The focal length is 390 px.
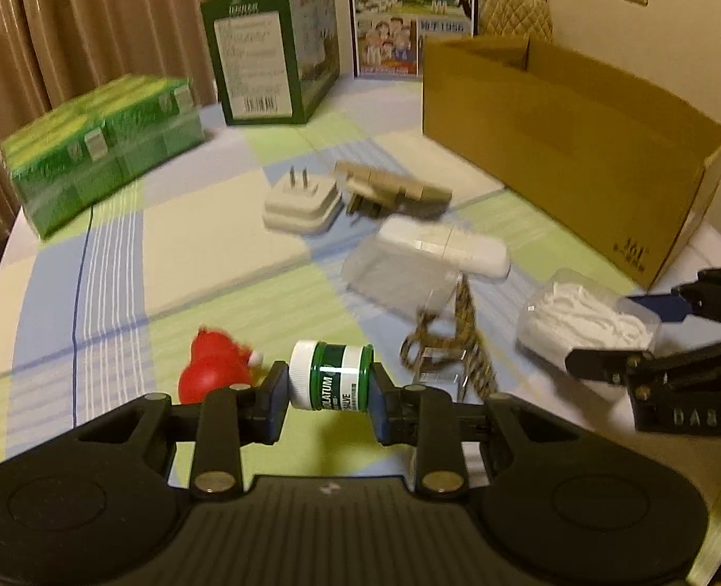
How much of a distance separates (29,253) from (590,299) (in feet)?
1.798

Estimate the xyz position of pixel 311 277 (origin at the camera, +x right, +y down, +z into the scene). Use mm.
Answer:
(-39, -12, 307)

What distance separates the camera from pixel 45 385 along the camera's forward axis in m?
0.229

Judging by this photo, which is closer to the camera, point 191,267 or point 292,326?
point 292,326

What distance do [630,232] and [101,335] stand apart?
0.448 m

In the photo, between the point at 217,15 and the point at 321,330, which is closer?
the point at 321,330

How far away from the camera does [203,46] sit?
3.602 feet

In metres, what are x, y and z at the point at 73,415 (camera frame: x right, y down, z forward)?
(-0.204, 0.092, 0.215)

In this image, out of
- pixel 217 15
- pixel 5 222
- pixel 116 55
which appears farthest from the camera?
pixel 5 222

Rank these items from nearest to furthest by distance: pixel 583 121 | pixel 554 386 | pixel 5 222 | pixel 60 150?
1. pixel 554 386
2. pixel 583 121
3. pixel 60 150
4. pixel 5 222

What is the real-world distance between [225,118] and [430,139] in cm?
29.7

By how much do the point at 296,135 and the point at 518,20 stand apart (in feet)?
2.180

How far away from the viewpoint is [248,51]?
16.76 inches

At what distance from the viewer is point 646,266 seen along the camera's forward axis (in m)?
0.269

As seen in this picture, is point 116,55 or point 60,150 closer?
point 60,150

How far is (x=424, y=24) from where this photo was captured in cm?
55.6

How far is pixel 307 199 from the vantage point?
1.088 ft

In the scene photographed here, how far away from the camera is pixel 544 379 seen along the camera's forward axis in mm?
235

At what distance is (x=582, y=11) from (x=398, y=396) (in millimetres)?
1114

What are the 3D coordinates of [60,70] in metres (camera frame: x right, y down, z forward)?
(-0.972, -0.729, 0.835)

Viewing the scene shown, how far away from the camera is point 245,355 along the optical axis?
22.9 centimetres

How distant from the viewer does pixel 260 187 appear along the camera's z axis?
15.76 inches

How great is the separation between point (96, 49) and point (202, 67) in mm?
411
